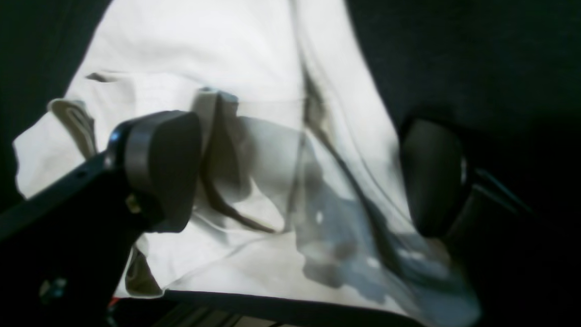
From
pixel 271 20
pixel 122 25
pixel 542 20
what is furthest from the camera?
pixel 122 25

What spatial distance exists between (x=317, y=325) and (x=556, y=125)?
139 millimetres

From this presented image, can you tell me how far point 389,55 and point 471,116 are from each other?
0.034 metres

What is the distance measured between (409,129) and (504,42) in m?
0.036

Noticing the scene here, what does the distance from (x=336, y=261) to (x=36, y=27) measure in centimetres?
30.6

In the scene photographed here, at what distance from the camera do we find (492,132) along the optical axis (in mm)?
87

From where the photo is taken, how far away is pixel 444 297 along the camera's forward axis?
0.330ft

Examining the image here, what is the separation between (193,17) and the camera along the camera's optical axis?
135 mm

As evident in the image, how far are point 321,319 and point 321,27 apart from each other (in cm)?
13.3

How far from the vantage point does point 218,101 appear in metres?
0.115

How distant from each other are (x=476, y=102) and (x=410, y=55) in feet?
0.085

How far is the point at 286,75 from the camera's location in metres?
0.098

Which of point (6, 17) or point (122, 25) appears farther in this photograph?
point (6, 17)

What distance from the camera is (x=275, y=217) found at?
120 mm

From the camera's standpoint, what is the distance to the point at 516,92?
81 millimetres

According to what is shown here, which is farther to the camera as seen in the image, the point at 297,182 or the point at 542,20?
the point at 297,182

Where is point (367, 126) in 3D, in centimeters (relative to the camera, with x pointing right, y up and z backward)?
(2.8, 1.4, -10.2)

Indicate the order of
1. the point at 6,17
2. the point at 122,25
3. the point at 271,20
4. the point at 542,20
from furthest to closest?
1. the point at 6,17
2. the point at 122,25
3. the point at 271,20
4. the point at 542,20

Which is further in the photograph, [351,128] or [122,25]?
[122,25]

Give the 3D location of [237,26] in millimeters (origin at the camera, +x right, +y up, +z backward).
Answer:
(-21, 56, -113)

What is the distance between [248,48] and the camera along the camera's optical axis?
105 millimetres

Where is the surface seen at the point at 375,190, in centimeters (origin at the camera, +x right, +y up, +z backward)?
(2.9, -0.9, -9.6)

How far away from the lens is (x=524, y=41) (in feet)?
0.249
